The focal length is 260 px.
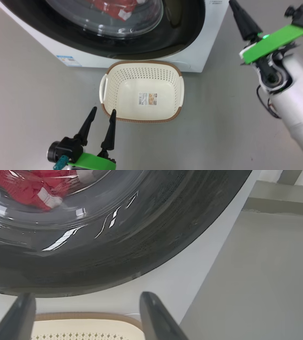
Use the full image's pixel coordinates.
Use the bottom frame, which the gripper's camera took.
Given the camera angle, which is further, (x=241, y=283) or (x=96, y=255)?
(x=241, y=283)

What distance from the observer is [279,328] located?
32.04 inches

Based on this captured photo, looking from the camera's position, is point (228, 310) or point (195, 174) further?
point (228, 310)

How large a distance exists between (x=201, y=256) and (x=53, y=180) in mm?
246

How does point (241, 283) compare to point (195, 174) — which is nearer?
point (195, 174)

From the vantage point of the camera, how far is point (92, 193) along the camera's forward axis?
376mm

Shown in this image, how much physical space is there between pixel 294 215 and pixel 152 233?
4.473 ft

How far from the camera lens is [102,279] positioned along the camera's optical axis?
0.372m

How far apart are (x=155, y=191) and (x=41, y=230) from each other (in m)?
0.167

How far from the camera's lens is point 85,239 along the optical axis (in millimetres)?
370

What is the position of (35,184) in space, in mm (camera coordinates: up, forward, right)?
(101, 353, -162)

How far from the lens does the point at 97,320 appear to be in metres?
0.467

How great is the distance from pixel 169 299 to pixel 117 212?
19.2cm

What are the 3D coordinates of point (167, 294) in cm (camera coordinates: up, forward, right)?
(-6.8, 47.0, 2.7)

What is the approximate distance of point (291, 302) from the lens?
93.8 cm

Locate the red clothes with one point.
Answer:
(11, 178)

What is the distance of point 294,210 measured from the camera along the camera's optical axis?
147.8cm

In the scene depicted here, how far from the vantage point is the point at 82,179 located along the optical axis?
0.378m
